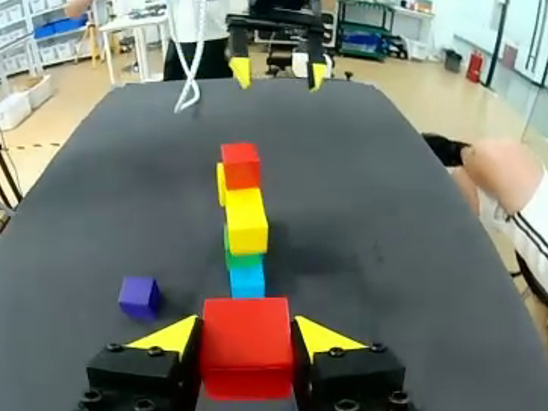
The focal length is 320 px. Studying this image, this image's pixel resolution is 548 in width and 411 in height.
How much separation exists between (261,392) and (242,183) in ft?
0.654

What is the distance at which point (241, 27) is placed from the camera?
0.366m

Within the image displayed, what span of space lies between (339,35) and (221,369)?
426.6 centimetres

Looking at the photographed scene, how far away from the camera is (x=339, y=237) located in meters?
0.363

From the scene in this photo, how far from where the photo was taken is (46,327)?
245 millimetres

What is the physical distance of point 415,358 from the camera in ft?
0.819

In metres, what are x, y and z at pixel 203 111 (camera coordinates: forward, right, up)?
(0.595, -0.136, 0.185)

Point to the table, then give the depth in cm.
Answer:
(400,233), 37.1 cm

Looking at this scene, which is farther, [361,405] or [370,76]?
[370,76]

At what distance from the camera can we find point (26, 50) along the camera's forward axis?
2999 mm

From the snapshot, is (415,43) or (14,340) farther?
(415,43)

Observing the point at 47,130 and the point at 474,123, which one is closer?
the point at 47,130

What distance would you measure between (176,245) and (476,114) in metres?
3.373

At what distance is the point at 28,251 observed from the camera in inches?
12.34

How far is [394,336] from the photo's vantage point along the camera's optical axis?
269 millimetres

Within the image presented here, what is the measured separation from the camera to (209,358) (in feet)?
0.296

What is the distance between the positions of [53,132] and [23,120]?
0.679 metres

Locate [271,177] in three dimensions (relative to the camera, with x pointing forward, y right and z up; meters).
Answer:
(0.444, -0.003, 0.039)
